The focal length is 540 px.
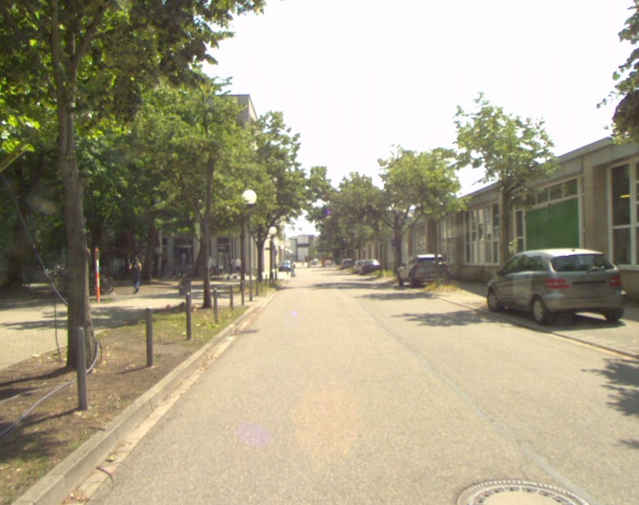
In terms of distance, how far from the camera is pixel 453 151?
1709 centimetres

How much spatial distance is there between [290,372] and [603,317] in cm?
830

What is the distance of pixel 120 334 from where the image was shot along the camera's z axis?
1096 centimetres

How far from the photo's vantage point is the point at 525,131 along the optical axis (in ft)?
55.1

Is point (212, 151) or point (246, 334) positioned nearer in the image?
point (246, 334)

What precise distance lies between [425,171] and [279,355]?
15.0 metres

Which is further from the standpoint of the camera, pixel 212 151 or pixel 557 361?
pixel 212 151

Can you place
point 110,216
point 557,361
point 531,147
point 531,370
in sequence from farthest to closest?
point 110,216
point 531,147
point 557,361
point 531,370

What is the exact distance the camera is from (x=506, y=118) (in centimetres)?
1572

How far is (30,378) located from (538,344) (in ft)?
26.6

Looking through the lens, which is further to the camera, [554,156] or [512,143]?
[512,143]

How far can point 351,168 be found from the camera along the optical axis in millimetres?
35131

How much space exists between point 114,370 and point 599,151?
14773mm

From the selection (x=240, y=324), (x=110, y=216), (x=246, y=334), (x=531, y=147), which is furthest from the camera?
(x=110, y=216)

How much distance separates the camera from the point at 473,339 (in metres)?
10.3

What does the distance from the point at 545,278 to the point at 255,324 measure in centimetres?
702

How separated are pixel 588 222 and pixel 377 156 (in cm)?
1918

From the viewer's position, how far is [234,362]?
29.2 ft

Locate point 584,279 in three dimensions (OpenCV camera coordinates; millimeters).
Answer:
(5422, 556, 11137)

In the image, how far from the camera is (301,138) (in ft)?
110

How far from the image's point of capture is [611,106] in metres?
9.25

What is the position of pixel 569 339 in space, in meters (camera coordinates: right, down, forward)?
(4.52, 1.59, 9.84)

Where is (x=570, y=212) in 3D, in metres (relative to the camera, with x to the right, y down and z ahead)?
(8.81, -1.42, 19.17)
